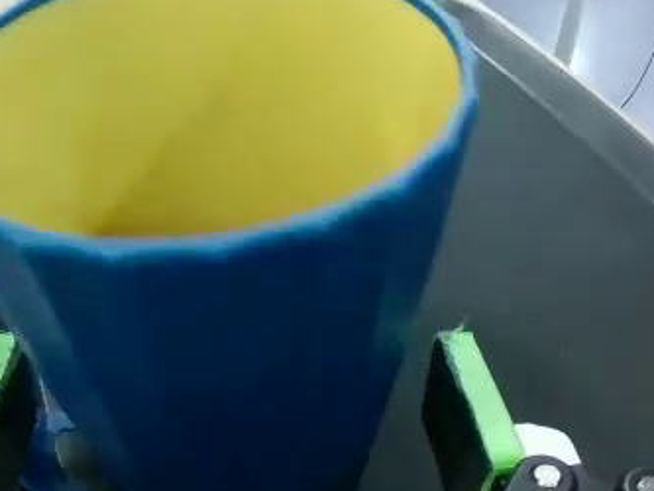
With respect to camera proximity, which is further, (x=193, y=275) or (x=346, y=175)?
(x=346, y=175)

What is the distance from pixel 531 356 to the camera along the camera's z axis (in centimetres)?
21.5

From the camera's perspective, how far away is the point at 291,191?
0.429 ft

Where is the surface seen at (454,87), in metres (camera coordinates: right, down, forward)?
(0.019, -0.022, 0.099)

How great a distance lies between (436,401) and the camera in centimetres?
14.1

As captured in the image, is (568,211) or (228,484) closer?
(228,484)

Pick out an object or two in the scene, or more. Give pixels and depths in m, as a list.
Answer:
- mug (189, 287): 0.074 m

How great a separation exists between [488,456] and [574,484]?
0.050 ft

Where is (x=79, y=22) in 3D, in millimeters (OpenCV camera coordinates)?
(-42, -38, 112)

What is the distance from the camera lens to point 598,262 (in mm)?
247

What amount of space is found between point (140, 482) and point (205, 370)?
0.049 m

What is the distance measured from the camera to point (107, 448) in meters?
0.114

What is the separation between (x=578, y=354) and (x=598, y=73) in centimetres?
212.0

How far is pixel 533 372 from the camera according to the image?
0.690 ft

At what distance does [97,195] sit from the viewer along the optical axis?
12.0 centimetres

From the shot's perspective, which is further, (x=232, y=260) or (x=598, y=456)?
(x=598, y=456)

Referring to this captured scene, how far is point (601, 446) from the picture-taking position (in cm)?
19.3

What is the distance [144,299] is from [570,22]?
6.662ft
